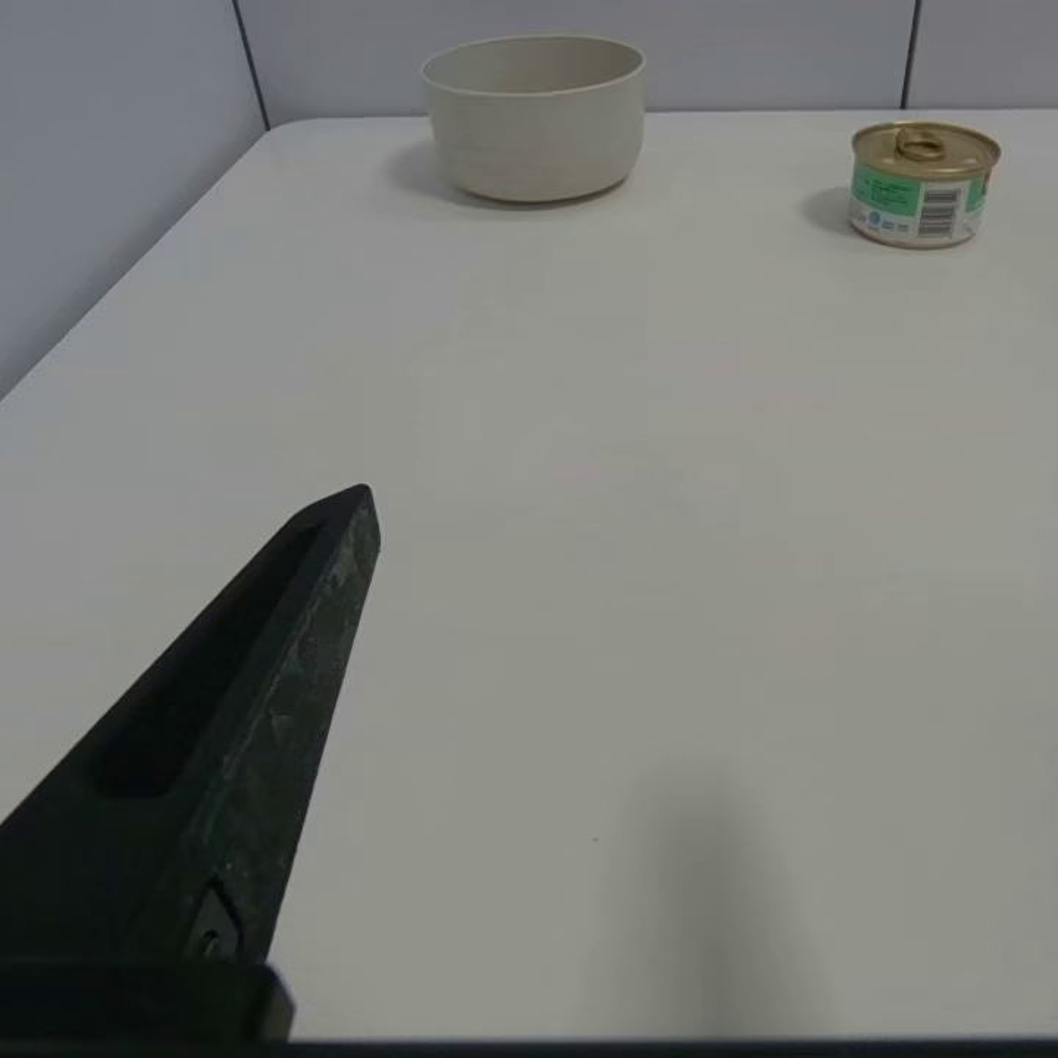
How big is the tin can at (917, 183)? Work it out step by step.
Physical size ~ 5.9 cm
Edges: (851, 180), (986, 188)
Apparent size = sqrt((986 - 851)**2 + (188 - 180)**2) = 135 px
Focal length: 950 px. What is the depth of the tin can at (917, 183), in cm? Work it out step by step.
Depth = focal length * physical size / apparent size = 950 * 5.9 / 135 = 41.5 cm
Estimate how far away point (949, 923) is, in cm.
18.8
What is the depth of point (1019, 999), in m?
0.176
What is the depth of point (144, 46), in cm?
46.2
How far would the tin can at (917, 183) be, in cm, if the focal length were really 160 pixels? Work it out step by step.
Depth = focal length * physical size / apparent size = 160 * 5.9 / 135 = 7.0 cm
